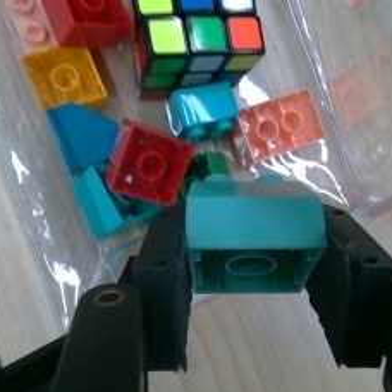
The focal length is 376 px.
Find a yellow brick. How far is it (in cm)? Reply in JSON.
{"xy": [66, 78], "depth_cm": 18.6}
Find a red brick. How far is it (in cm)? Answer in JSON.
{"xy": [148, 164], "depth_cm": 17.3}
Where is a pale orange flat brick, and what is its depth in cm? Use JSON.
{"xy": [281, 127], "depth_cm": 21.0}
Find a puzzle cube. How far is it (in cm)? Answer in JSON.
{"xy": [198, 38], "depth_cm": 16.4}
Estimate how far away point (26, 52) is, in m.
0.183
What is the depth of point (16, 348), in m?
0.195
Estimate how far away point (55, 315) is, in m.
0.200
